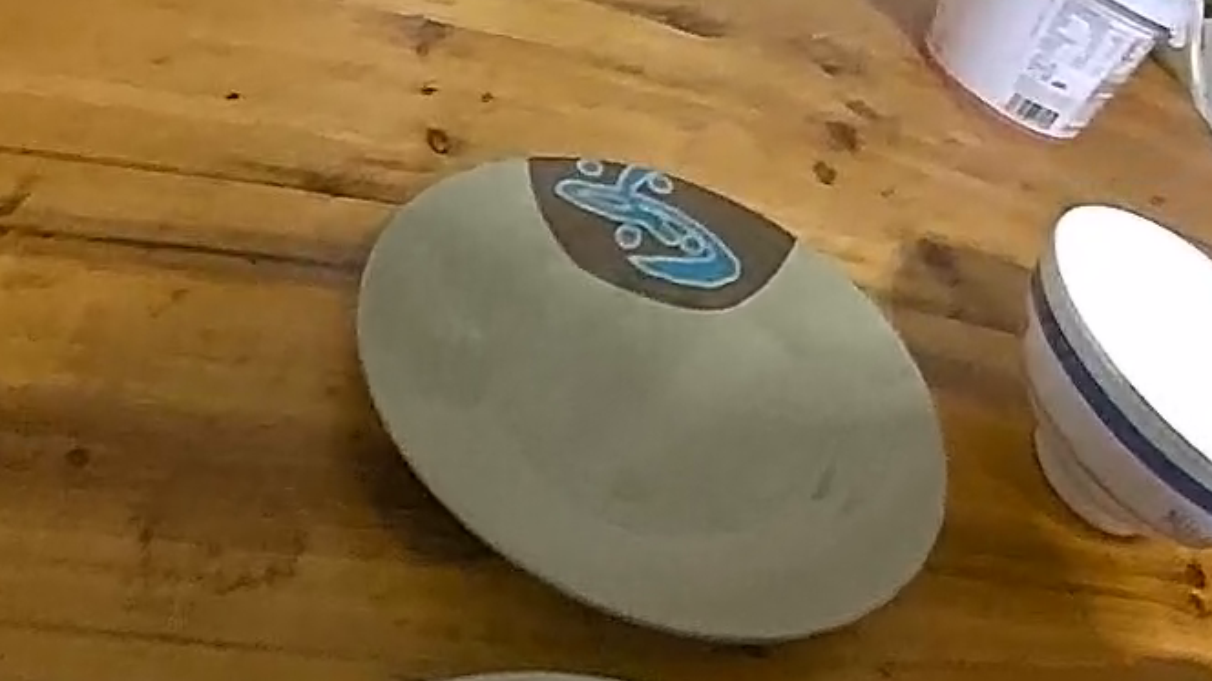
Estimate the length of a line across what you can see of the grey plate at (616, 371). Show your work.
Physical span ≈ 14.8 cm
Edge pixels: (376, 245), (928, 552)
Span in pixels = √((928 - 376)² + (552 - 245)²) = 632 px
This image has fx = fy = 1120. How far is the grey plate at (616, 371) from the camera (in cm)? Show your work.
Depth = focal length · physical span / span in pixels = 1120 · 14.8 / 632 = 26.2 cm
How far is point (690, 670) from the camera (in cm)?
23.4
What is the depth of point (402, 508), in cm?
24.0
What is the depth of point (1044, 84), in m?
0.428
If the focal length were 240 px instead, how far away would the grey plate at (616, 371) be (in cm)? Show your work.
Depth = focal length · physical span / span in pixels = 240 · 14.8 / 632 = 5.6 cm
